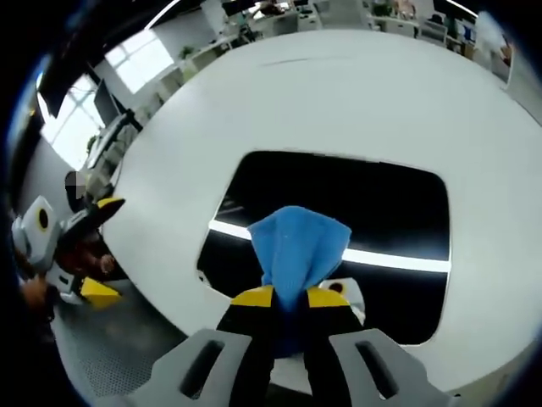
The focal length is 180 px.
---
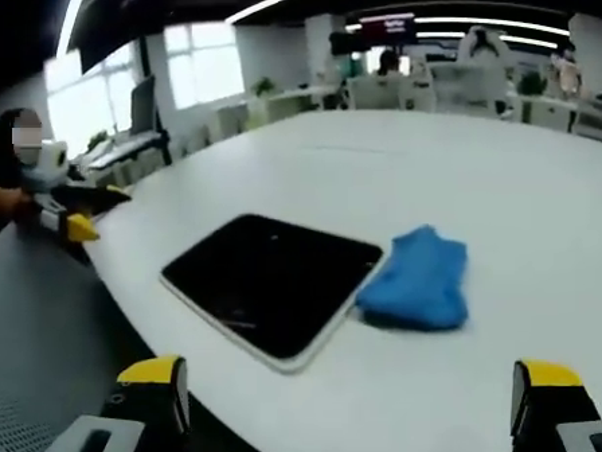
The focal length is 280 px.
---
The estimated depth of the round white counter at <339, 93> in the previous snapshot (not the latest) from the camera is 9.1 inches.
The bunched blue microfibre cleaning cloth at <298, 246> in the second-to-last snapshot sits 4.2 inches from the camera.
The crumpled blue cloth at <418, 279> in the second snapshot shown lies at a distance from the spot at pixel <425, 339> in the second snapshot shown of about 1.9 inches.
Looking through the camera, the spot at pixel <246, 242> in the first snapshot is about 6.3 inches away.
